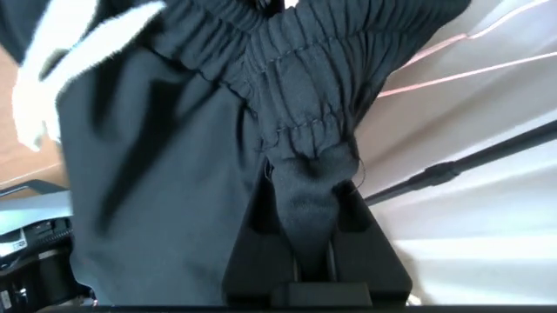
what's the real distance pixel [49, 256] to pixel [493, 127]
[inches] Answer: 45.9 inches
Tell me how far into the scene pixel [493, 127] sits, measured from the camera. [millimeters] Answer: 593 millimeters
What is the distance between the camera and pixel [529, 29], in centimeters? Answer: 46.4 centimeters
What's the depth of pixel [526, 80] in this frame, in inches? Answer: 19.6 inches
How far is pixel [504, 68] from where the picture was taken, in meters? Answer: 0.517 meters
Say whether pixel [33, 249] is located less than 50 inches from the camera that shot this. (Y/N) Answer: Y
